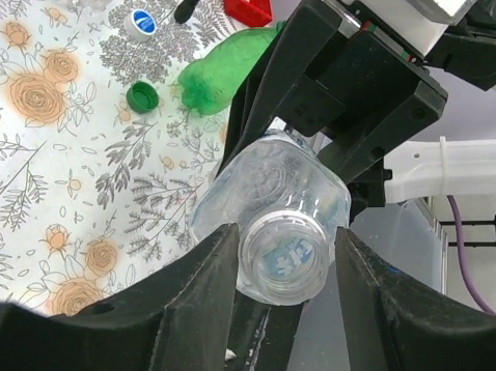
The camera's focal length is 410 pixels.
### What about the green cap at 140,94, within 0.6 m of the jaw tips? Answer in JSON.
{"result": true}

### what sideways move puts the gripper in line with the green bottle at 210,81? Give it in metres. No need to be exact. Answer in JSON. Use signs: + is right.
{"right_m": -0.08}

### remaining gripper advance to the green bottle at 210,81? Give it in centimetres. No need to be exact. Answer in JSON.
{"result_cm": 27}

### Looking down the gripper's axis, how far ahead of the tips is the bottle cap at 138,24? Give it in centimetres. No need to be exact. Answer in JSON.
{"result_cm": 31}

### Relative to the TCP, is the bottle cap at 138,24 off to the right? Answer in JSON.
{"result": false}

